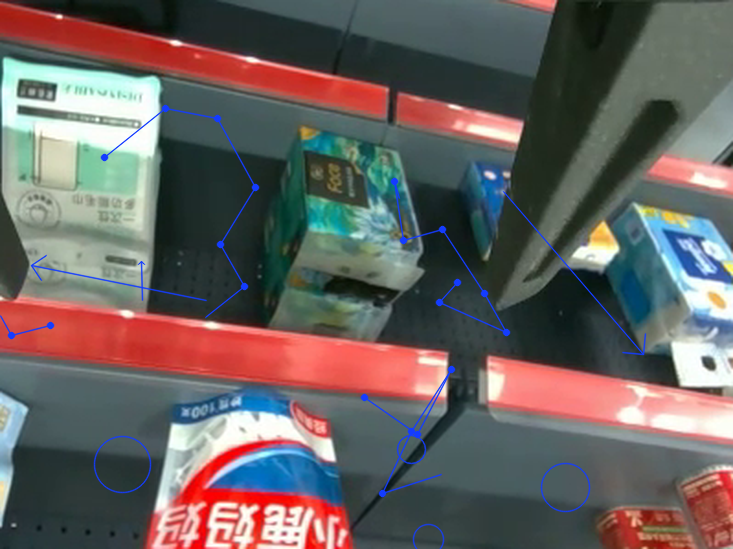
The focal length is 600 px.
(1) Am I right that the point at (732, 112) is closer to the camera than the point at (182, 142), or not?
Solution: no
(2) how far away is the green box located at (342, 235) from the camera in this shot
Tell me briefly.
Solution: Somewhere near 60.5 centimeters.
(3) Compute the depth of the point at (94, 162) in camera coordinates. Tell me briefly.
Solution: Maybe 64.1 centimeters.
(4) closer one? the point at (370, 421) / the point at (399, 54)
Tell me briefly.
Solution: The point at (370, 421) sits closer.
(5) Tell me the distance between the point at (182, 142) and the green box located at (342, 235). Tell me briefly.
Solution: approx 25.7 centimeters
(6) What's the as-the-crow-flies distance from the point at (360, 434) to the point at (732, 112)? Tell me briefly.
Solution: Estimated: 97.0 centimeters.
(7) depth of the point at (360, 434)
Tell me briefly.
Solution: Approximately 49.8 centimeters.
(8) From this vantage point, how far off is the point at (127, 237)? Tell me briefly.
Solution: The depth is 67.5 centimeters.
